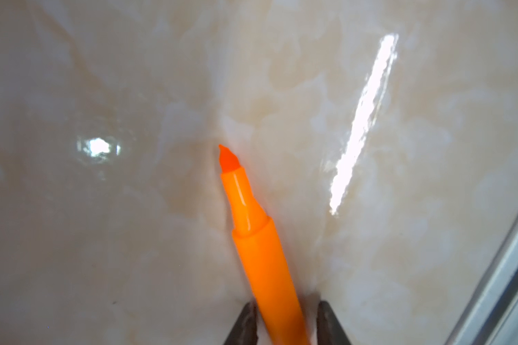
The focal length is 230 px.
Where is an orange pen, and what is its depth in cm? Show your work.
Position in the image: (254, 232)
Opposite edges: (246, 274), (286, 261)
Size in pixels = √((286 - 246)² + (274 - 261)²) = 42 px
True size ≈ 1.5 cm
Depth = focal length × true size / size in pixels = 230 × 1.5 / 42 = 8.2 cm
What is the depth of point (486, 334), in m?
0.108
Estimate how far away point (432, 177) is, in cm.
8.5
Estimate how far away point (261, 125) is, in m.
0.076
